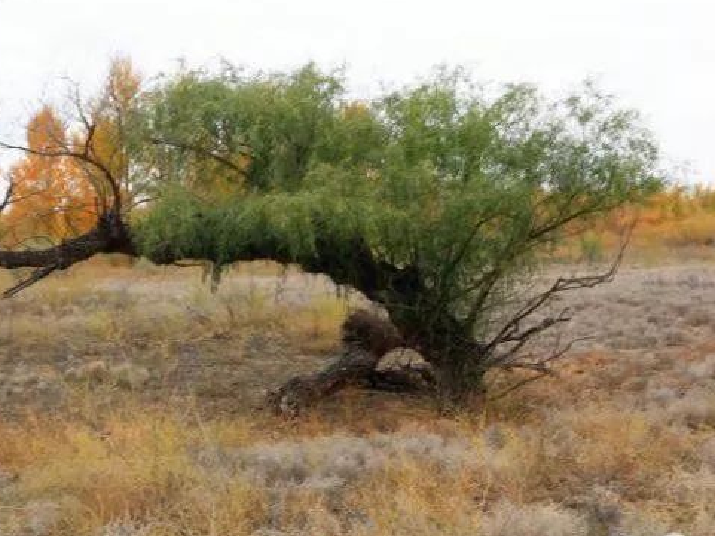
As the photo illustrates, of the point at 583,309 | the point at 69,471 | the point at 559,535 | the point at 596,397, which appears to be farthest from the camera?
the point at 583,309

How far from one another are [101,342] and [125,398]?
172 inches

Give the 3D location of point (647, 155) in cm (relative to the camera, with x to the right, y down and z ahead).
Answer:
(312, -123, 967)

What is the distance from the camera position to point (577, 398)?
10620 millimetres

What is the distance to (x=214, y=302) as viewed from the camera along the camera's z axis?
56.9 ft

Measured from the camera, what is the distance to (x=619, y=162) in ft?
31.4

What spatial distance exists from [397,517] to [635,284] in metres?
16.4

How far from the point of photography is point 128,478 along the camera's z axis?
623 centimetres

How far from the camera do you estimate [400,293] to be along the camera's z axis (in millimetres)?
10495

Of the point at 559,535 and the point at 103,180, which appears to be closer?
the point at 559,535

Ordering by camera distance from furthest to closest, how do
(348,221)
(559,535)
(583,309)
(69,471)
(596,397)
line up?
(583,309) > (596,397) > (348,221) > (69,471) > (559,535)

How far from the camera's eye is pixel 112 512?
5892mm

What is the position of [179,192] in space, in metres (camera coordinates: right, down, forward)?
(-2.03, -0.86, 9.82)

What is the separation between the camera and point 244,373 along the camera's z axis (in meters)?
12.5

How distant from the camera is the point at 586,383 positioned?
11559mm

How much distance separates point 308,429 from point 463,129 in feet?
11.7

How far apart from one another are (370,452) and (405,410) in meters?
3.00

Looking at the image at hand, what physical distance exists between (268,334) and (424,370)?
4.35 metres

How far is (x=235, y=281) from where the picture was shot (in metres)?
23.2

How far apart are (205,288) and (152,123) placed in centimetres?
967

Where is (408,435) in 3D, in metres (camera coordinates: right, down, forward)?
(0.47, 1.57, 8.31)

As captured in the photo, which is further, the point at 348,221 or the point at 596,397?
the point at 596,397
